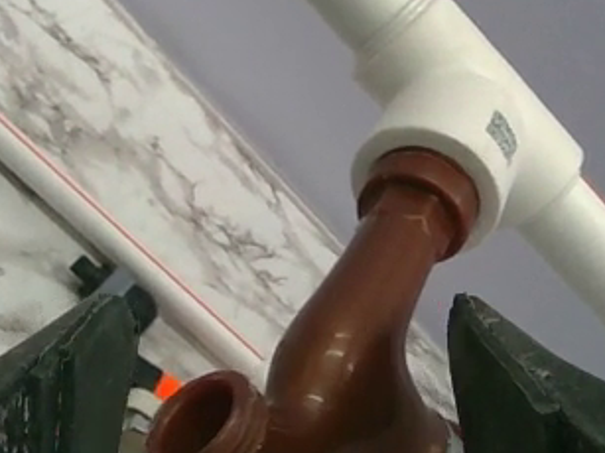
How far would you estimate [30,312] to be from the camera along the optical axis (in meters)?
0.522

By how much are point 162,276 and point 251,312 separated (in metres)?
0.095

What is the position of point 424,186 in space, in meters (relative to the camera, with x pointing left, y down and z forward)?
(-0.027, -0.009, 0.170)

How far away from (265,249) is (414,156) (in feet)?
1.756

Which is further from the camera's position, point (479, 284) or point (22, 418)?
point (479, 284)

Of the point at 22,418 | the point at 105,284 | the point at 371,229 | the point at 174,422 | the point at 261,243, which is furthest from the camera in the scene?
the point at 261,243

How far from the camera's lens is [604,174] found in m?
0.647

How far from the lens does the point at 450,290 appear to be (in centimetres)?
77.3

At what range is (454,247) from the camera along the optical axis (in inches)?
6.83

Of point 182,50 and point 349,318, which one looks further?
point 182,50

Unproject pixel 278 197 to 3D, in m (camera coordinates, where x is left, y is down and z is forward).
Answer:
(0.023, -0.028, 0.751)

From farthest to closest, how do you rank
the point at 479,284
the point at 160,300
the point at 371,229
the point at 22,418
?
1. the point at 479,284
2. the point at 160,300
3. the point at 371,229
4. the point at 22,418

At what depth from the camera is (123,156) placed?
2.112 feet

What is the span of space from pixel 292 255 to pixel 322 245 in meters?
0.046

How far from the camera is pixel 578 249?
20.9 cm

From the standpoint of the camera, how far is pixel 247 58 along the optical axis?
72.4 cm

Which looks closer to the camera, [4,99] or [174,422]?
[174,422]

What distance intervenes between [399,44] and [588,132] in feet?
1.611

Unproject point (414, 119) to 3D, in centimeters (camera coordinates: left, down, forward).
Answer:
(-2.6, -2.5, 17.6)

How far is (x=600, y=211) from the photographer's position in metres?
0.210

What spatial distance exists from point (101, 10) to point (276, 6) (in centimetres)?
16.5

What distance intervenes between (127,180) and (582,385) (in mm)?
570

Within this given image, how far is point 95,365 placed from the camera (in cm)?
12.5
